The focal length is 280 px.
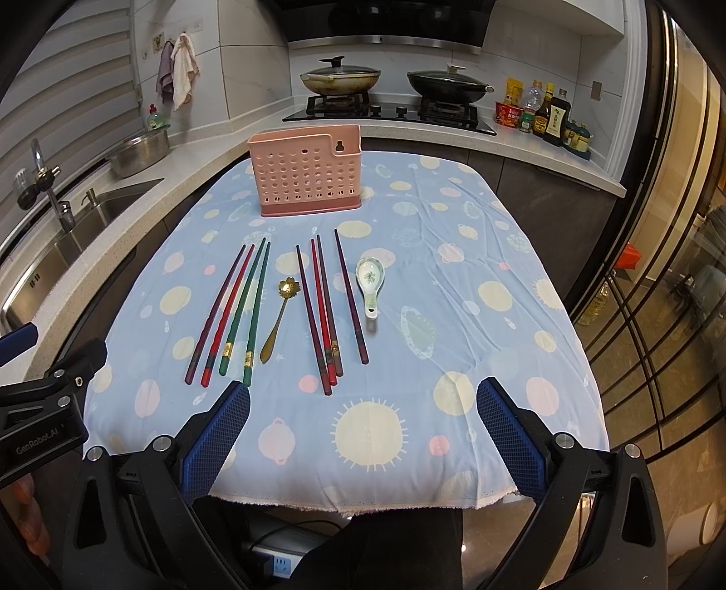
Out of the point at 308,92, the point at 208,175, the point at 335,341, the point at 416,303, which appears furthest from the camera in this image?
the point at 308,92

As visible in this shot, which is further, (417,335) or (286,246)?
(286,246)

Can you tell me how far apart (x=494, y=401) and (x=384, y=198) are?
484 millimetres

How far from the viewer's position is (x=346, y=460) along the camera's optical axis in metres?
0.22

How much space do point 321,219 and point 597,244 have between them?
1102mm

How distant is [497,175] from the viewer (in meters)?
0.78

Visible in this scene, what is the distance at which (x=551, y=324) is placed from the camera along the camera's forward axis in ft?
1.04

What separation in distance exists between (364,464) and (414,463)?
0.142 feet

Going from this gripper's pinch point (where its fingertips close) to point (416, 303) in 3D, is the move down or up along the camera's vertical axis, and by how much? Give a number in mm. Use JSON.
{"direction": "up", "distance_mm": 38}

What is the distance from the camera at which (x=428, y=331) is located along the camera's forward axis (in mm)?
310

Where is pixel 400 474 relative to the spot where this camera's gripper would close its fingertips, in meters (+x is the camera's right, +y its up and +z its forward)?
(0.030, -0.109, 0.080)

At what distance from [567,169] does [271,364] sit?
998 millimetres

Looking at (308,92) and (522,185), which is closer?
(522,185)

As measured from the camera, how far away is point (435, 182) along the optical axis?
0.57 metres

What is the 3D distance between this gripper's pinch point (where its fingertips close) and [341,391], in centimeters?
14.2

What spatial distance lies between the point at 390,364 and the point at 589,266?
45.86 inches

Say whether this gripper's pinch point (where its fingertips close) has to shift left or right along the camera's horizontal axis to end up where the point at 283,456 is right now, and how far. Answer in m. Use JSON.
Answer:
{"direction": "left", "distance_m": 0.073}

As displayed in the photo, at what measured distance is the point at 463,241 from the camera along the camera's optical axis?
42.7 centimetres

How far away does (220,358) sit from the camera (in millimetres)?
281

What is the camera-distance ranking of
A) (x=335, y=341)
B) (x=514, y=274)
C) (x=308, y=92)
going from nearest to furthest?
(x=335, y=341), (x=514, y=274), (x=308, y=92)

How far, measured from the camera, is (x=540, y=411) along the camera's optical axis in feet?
0.79

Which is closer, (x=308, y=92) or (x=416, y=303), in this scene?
(x=416, y=303)

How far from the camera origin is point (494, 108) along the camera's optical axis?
1.01 meters

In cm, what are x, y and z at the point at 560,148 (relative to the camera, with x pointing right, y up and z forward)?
(81.1, 65.1, 82.0)

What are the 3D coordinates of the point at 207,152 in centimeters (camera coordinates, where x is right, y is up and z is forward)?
(-46.2, 44.8, 64.2)

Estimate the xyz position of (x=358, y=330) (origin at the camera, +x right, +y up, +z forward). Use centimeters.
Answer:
(-0.7, -2.8, 30.7)

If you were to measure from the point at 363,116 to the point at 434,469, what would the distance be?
3.253 feet
